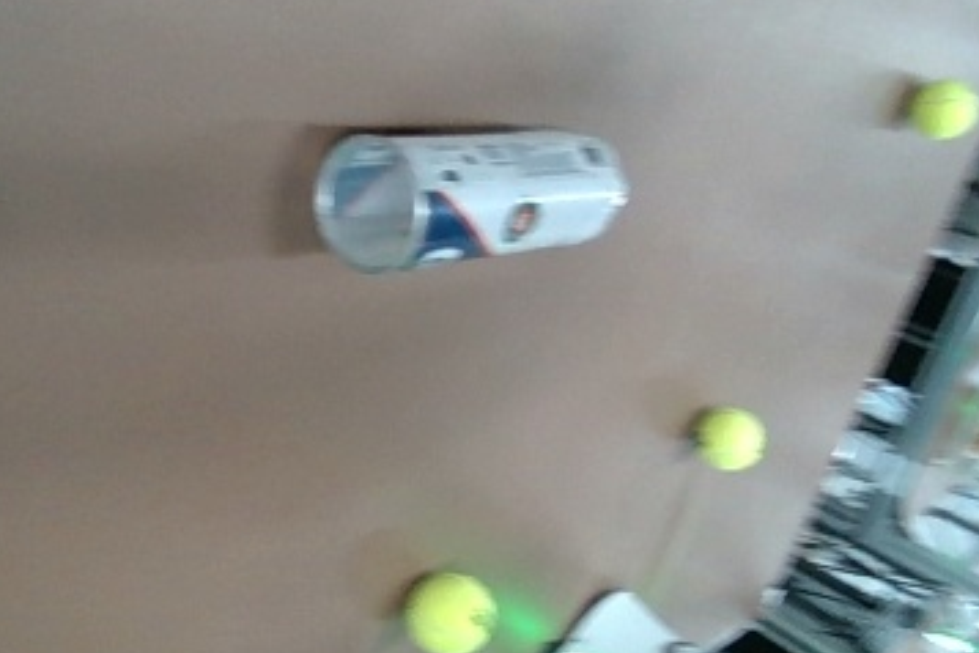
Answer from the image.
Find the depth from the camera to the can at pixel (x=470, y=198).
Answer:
The distance between the lens and the can at pixel (x=470, y=198) is 58 centimetres.
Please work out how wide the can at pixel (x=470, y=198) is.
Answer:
The can at pixel (x=470, y=198) is approximately 7 centimetres in width.
